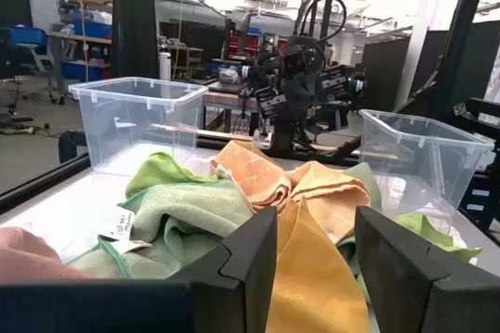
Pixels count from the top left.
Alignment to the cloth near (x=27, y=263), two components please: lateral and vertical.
23.5 cm left; 10.6 cm down
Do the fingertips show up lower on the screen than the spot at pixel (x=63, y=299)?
no
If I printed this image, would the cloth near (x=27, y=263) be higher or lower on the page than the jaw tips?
lower
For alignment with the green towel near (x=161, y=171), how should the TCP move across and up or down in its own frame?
19.9 cm left; 9.5 cm down
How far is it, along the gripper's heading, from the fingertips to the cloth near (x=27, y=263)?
11.2 cm
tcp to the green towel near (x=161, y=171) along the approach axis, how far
30.6 cm
